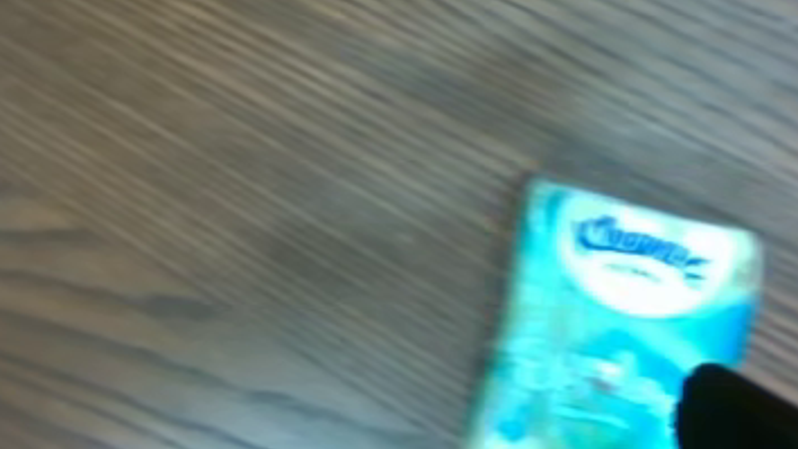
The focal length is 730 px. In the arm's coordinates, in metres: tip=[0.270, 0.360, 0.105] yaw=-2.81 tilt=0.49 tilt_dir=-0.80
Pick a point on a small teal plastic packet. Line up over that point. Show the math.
Small teal plastic packet: at (634, 301)
Going straight down, the gripper lands at: (425, 261)
Offset right in the image ≈ 0.051 m
Offset up in the image ≈ -0.003 m
Image right, in the arm's axes = (cos(yaw), sin(yaw)) = (cos(-2.81), sin(-2.81)) = (-0.946, -0.326)
Image up, in the arm's axes = (-sin(yaw), cos(yaw)) = (0.326, -0.946)
Move = offset right * image right + offset up * image up = 0.051 * (-0.946, -0.326) + (-0.003) * (0.326, -0.946) = (-0.049, -0.014) m
Target = tip + move = (0.270, 0.360) + (-0.049, -0.014) = (0.221, 0.346) m
Distance to move = sqrt((-0.049)^2 + (-0.014)^2) = 0.051 m
Lined up before moving (within 0.02 m)? 0.051 >= 0.02, so no
